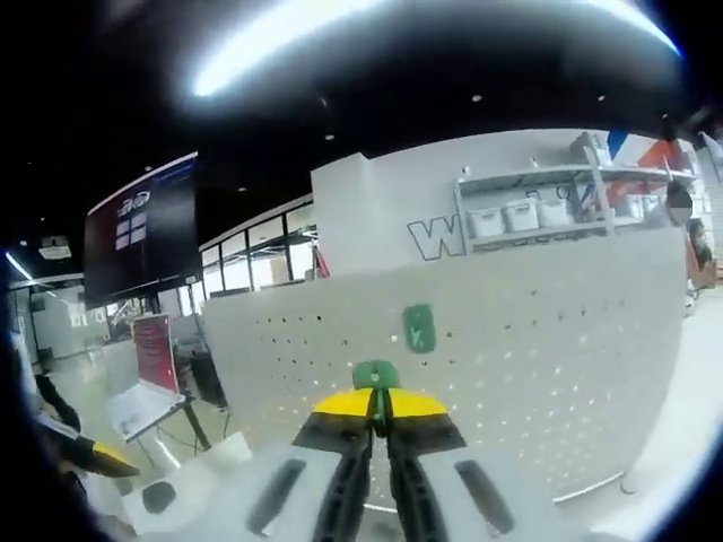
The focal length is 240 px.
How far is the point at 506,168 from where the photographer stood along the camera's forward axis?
7.219 ft

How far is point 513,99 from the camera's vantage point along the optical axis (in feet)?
5.524

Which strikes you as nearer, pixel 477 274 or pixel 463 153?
pixel 477 274

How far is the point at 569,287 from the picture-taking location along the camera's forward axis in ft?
0.510

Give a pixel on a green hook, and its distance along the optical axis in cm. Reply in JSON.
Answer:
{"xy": [376, 376], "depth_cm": 12.3}

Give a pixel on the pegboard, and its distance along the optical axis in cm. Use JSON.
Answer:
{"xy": [542, 338], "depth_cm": 16.7}

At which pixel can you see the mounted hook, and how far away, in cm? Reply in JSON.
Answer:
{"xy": [420, 328], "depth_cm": 20.5}

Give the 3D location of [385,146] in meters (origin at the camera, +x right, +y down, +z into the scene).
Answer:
(0.123, -1.630, 2.659)

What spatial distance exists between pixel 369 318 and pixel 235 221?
4.989m

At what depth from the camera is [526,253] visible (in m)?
0.169

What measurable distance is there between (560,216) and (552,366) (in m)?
2.099

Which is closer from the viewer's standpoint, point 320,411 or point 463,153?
point 320,411

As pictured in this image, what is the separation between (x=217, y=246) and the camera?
4.770 m

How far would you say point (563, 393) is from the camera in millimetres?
158

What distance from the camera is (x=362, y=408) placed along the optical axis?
8.5 centimetres

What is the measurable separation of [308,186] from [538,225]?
3119 mm

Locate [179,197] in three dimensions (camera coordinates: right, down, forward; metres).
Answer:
(-0.503, -0.205, 0.430)

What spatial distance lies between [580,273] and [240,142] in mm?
2937

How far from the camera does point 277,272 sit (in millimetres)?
4078
